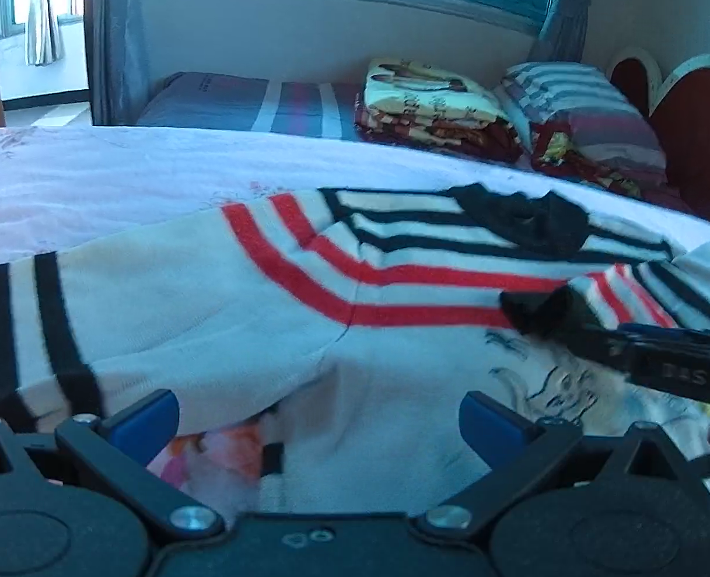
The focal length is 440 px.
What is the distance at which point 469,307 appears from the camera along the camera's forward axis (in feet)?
0.90

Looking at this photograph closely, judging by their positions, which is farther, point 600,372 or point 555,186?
point 555,186

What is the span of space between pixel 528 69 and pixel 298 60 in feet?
3.04

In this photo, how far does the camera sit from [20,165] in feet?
1.11

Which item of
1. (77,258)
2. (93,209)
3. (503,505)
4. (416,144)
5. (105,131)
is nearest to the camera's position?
(503,505)

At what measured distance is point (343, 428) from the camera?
0.19 m

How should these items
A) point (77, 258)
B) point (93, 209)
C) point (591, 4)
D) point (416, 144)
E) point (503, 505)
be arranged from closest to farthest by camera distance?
point (503, 505) < point (77, 258) < point (93, 209) < point (416, 144) < point (591, 4)

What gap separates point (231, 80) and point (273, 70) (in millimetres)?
180

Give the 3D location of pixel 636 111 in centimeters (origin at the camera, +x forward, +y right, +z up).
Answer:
(121.3, 101.5, 62.2)

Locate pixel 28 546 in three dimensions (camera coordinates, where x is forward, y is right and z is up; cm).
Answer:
(4.2, -4.7, -3.8)

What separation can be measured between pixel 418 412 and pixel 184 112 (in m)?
1.31

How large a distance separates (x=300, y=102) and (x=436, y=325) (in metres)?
1.32

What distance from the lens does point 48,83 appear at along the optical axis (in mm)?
2494

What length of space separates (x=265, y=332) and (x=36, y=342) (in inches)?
5.23

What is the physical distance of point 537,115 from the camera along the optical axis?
1.31m

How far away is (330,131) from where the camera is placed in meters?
1.20

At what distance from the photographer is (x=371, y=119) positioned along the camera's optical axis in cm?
115.9

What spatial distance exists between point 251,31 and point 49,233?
61.68 inches

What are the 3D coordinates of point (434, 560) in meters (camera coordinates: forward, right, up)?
(0.052, 0.012, -0.038)

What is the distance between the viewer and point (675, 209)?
1.17 metres

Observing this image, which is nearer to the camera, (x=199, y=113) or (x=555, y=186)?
(x=555, y=186)

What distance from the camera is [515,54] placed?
1.61 metres

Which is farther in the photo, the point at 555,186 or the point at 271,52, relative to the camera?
the point at 271,52
